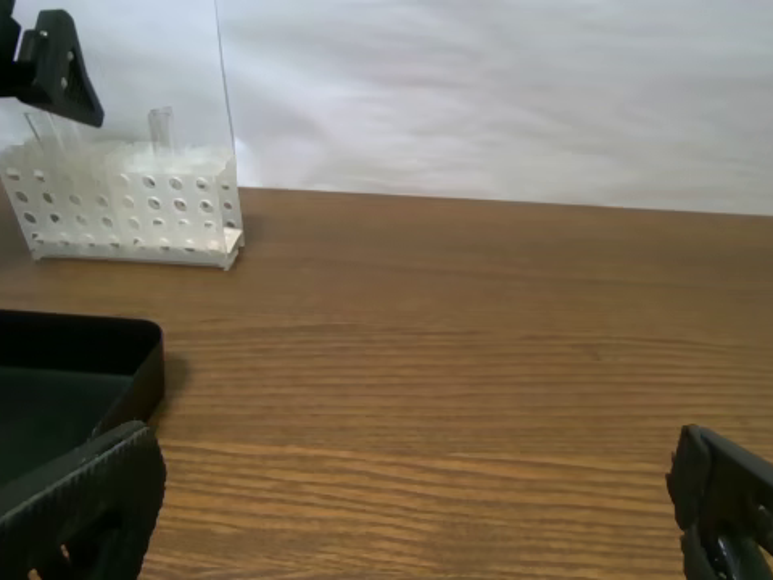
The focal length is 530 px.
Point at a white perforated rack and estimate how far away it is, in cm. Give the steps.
Location: (115, 200)
Endpoints: (3, 179), (237, 191)
Apparent size = √((237 - 3)² + (191 - 179)²) = 234 px
True size ≈ 19.3 cm
Distance = focal length · true size / apparent size = 530 · 19.3 / 234 = 43.7 cm
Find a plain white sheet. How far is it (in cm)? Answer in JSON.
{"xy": [723, 105], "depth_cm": 57.0}
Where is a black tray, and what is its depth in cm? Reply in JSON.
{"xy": [24, 381], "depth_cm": 34.1}
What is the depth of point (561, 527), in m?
0.276
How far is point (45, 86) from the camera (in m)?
0.335
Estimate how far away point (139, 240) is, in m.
0.466
